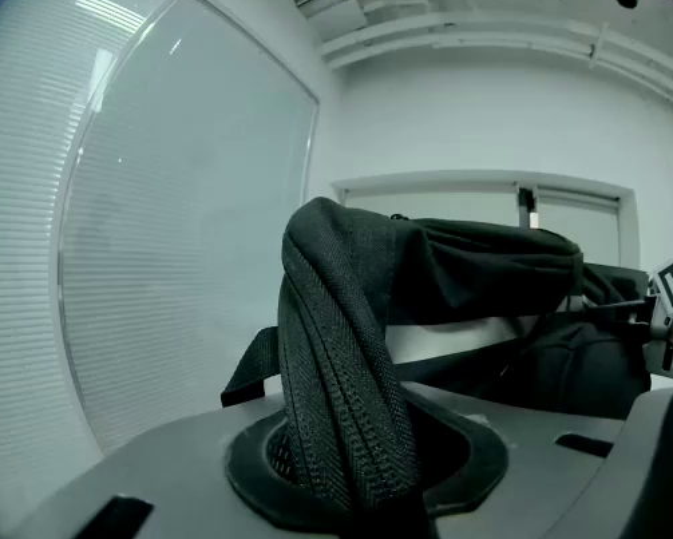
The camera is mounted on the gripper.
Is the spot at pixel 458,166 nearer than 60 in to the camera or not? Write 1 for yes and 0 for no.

1

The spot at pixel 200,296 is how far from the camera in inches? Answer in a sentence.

It's 32.9 in away.

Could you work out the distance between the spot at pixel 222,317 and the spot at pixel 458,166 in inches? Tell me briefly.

Roughly 63.5 in in a straight line.

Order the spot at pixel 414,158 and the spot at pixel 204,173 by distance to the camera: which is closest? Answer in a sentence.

The spot at pixel 204,173 is closer.

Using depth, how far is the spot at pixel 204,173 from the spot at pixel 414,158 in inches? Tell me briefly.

roughly 48.9 in

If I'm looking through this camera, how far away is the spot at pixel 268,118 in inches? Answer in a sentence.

I'd say 41.1 in.

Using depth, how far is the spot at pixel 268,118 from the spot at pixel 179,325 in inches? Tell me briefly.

Around 47.3 in.

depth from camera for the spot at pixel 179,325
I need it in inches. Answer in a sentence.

It's about 29.7 in away.

